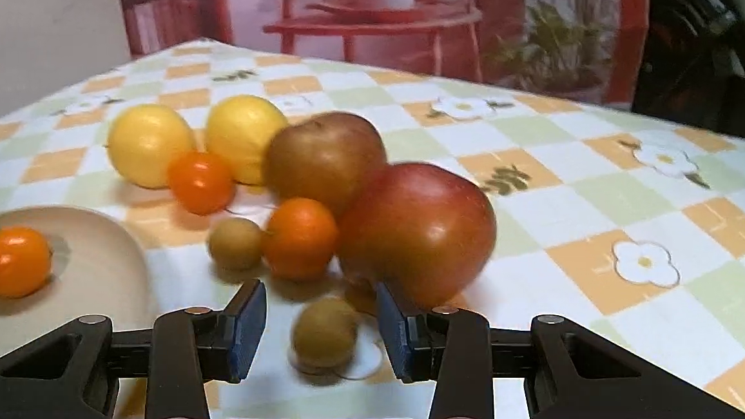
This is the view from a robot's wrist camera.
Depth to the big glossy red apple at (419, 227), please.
I'd estimate 17.5 centimetres.
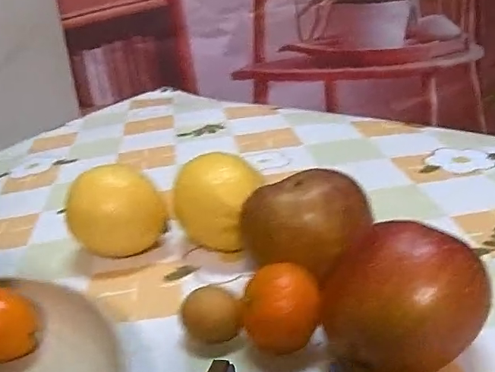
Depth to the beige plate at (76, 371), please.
I'd estimate 23.5 centimetres.
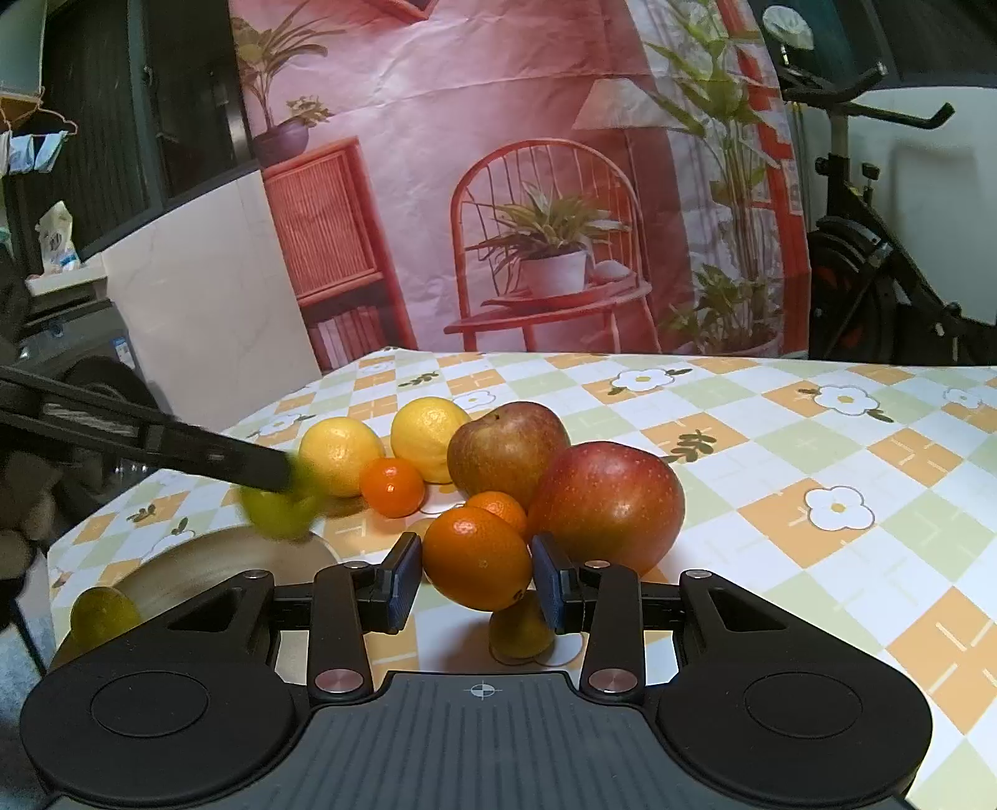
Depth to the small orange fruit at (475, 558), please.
I'd estimate 13.8 centimetres.
